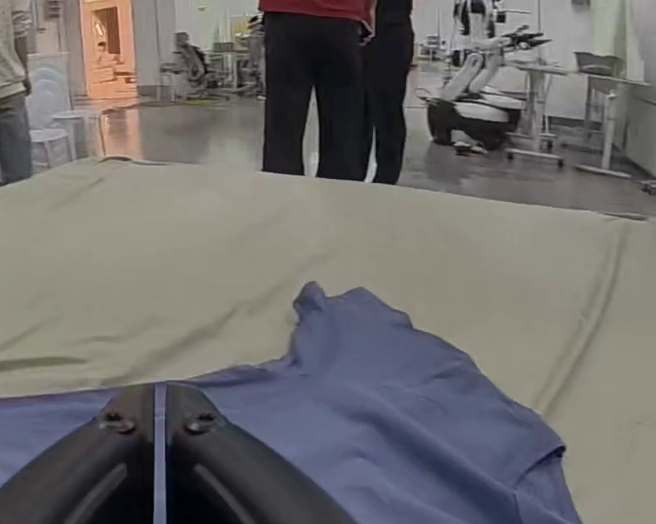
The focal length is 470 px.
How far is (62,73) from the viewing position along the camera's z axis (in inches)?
102.58

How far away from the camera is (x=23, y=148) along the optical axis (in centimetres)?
160.5

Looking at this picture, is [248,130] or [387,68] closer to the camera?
[387,68]

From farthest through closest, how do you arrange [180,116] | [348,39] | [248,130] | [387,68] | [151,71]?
[151,71]
[180,116]
[248,130]
[387,68]
[348,39]

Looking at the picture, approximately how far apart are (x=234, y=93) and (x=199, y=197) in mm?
6537

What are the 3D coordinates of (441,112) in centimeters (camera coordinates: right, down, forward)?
(102.8, -121.9, 394.9)

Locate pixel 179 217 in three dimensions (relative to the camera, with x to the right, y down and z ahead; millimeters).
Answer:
(-296, -88, 914)

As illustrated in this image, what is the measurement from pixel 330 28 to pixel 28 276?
125.9cm

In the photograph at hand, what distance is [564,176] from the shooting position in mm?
3344

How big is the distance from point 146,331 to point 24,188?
0.815 m

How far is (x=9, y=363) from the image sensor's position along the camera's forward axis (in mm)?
437

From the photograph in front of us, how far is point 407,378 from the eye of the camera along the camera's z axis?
1.639 feet

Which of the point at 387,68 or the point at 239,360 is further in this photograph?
the point at 387,68

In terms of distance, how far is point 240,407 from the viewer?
0.443 metres

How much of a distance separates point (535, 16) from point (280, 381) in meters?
6.374

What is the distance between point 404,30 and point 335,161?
0.824 m

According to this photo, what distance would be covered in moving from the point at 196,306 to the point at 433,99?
3.860 metres

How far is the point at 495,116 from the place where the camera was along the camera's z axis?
3835 millimetres

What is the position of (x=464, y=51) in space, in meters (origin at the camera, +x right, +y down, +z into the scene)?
(1.278, -1.705, 3.798)

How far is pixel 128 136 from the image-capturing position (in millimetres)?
4271

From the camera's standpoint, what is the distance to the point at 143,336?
0.533 metres

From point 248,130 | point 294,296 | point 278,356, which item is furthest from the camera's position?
point 248,130

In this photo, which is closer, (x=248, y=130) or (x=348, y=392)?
(x=348, y=392)
